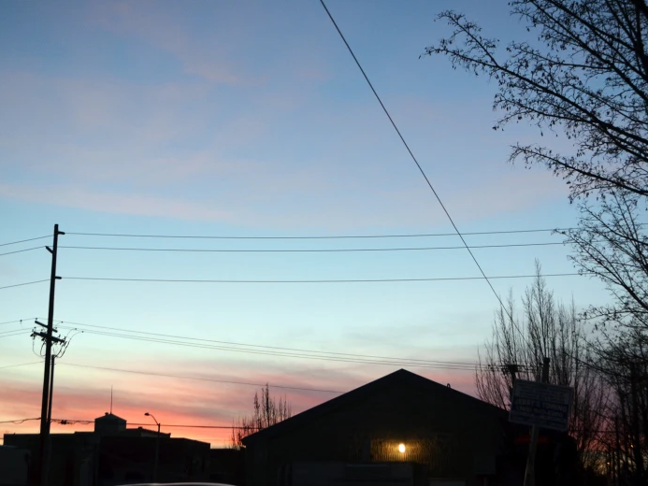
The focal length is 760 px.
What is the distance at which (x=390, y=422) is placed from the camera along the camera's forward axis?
29107 millimetres

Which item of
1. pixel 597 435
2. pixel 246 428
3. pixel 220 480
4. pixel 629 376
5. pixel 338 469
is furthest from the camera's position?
pixel 246 428

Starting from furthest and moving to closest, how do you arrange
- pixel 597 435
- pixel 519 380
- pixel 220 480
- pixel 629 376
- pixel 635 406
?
pixel 220 480
pixel 597 435
pixel 635 406
pixel 629 376
pixel 519 380

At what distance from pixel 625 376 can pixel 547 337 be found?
19431 millimetres

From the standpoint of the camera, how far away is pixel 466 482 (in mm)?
27427

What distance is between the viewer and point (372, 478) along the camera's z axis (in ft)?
71.9

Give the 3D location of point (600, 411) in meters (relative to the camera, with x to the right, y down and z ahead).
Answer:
(12.08, 7.37, 33.39)

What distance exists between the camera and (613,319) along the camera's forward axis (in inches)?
604

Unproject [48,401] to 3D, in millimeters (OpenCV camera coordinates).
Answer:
(-11681, 6710, 31887)

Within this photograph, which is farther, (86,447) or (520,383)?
(86,447)

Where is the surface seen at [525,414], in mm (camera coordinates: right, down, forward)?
(3538, 3007, 13374)

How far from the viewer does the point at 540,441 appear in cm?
1637

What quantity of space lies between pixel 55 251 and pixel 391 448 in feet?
56.6

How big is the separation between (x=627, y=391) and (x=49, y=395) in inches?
931

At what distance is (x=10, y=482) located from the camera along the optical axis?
3814 cm

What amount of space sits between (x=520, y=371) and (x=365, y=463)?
14455 mm

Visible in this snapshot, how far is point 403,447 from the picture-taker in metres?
28.5

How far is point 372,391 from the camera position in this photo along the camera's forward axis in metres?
29.4

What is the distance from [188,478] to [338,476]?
3712cm

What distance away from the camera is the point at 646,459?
37276 millimetres

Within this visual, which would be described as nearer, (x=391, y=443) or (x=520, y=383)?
(x=520, y=383)

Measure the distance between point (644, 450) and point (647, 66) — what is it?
88.5 ft

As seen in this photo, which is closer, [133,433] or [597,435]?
[597,435]
